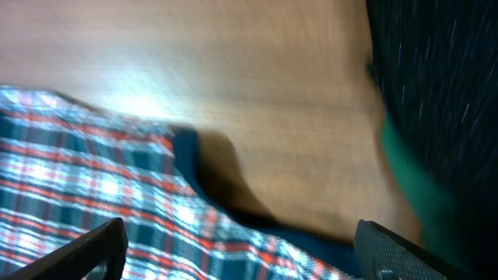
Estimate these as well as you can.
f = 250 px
Q1. Is the claim 'the plaid at column 89, row 173 is not on the left side of the photo' correct? Format: JSON
A1. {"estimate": "no"}

Q2. Would the plaid at column 89, row 173 sit on the left once the photo is rotated through 180 degrees? Format: JSON
A2. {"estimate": "no"}

Q3. Does a leftward nudge carry the green fabric at column 431, row 201 away from the centre or toward the centre of the image? Format: JSON
A3. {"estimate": "toward the centre"}

